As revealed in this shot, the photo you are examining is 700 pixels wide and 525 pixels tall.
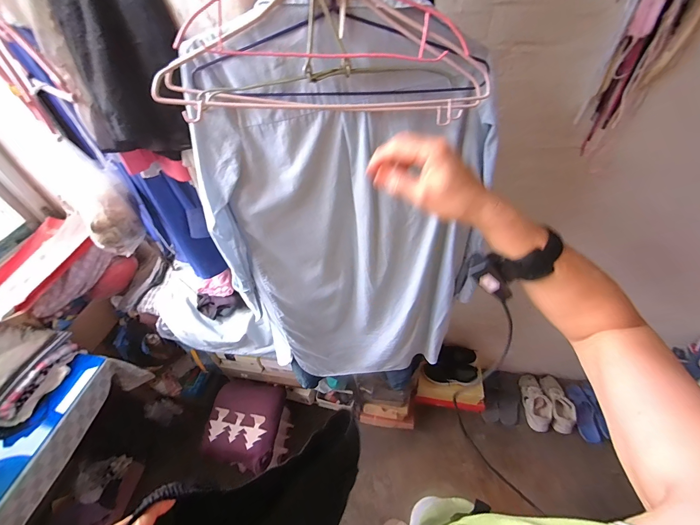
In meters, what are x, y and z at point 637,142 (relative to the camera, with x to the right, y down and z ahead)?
(0.766, -0.320, 0.819)

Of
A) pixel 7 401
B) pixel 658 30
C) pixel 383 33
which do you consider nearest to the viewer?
pixel 383 33

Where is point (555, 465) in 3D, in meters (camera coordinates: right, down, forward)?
(0.873, 0.862, 1.303)

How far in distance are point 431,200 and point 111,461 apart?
5.467 feet

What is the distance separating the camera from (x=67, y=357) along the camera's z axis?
3.270 feet

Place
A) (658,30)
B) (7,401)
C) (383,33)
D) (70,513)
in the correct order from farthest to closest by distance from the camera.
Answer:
(70,513), (7,401), (658,30), (383,33)

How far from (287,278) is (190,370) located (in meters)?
1.08

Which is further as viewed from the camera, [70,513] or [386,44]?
[70,513]

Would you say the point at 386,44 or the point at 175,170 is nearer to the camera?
the point at 386,44

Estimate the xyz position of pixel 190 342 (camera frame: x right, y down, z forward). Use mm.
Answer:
(-562, 281, 1081)

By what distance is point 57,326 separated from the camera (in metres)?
1.06

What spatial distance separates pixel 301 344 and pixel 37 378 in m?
0.81

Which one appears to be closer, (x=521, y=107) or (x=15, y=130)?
(x=521, y=107)

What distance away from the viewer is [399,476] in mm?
1343

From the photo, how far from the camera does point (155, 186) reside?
0.70 meters

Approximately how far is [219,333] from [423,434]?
1022mm

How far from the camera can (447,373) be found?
135.5 cm

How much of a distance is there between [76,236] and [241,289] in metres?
0.84

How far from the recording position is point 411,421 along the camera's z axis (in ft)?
4.52

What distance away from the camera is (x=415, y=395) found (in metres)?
1.46

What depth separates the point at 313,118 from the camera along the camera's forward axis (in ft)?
1.56

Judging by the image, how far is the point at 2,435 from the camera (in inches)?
34.12

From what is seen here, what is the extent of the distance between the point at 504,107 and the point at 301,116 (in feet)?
1.85
